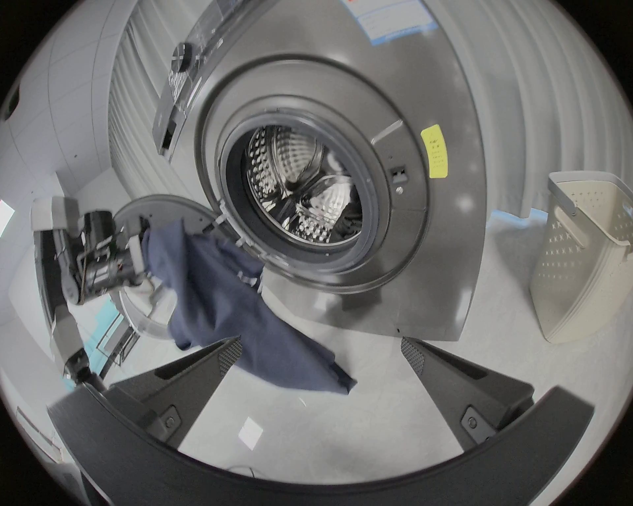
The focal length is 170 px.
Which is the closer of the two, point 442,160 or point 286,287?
point 442,160

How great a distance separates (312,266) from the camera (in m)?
0.40

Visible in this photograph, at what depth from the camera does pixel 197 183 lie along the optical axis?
37.6 centimetres

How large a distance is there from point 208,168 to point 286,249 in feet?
0.89

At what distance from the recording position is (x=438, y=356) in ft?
0.21

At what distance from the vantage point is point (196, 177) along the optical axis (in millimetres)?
359

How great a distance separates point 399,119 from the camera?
0.14 metres

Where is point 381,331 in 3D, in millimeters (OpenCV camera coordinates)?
(196, 244, 476)

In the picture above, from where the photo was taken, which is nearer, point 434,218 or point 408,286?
point 434,218

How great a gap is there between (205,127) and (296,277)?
41.0 cm

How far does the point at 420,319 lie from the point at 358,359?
240 mm

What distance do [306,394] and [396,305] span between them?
0.40 meters

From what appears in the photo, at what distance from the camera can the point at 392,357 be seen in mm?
422

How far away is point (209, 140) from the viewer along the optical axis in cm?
26.7

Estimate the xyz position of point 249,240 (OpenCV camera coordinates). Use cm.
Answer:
(-17.9, -3.2, 43.7)

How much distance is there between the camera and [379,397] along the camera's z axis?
0.35 meters

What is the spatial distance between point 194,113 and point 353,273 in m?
0.45

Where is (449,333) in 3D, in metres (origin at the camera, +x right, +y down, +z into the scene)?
(0.334, 0.206, 0.337)

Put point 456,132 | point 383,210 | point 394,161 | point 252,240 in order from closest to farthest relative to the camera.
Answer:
1. point 456,132
2. point 394,161
3. point 383,210
4. point 252,240

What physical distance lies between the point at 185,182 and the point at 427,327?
2.498ft

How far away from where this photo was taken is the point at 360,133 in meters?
0.17

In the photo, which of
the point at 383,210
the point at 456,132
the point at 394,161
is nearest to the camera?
the point at 456,132

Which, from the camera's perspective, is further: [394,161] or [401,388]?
[401,388]
